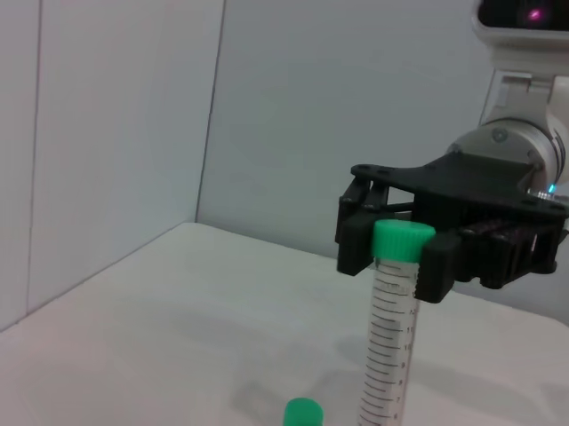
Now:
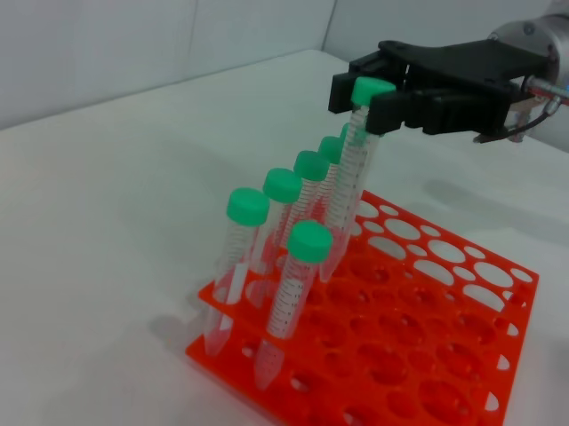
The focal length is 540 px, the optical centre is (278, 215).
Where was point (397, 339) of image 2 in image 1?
out of view
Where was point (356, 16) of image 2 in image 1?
[227, 183]
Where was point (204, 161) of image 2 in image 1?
out of view
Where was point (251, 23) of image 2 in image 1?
[107, 223]
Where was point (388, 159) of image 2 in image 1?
[305, 372]
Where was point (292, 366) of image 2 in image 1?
out of view
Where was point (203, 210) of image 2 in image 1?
out of view
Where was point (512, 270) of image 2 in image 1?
out of view
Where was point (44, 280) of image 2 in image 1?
out of view
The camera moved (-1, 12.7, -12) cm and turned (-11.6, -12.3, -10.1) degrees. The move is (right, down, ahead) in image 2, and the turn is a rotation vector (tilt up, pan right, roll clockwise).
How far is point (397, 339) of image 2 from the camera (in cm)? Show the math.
In image 1: out of view, so can't triangulate
Depth ≈ 31.7 cm
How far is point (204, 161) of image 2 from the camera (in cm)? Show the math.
In image 1: out of view, so can't triangulate
Depth ≈ 53.8 cm
